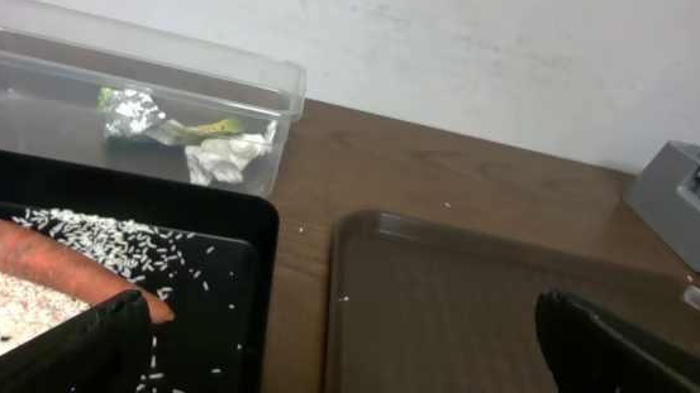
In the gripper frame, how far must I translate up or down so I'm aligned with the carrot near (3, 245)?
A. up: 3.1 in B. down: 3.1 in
B
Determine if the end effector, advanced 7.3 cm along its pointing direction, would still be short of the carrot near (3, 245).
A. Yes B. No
A
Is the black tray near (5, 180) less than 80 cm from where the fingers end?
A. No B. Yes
B
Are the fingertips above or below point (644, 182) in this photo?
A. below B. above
A
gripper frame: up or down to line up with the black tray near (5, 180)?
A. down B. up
A
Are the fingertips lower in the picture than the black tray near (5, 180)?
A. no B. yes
B
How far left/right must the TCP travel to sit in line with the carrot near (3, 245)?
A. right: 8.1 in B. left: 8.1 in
B
